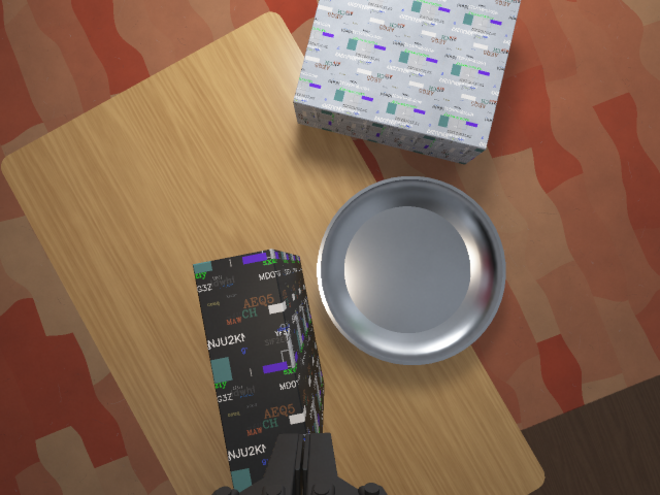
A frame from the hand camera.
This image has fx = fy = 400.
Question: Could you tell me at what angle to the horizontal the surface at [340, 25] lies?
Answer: 0°

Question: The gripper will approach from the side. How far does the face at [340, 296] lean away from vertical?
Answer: 68°

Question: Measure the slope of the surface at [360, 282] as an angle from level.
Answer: 0°

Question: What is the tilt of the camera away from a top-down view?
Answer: 2°

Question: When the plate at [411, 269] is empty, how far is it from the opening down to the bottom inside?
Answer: 2.3 centimeters

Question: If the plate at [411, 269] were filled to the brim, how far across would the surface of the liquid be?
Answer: 20.9 centimeters

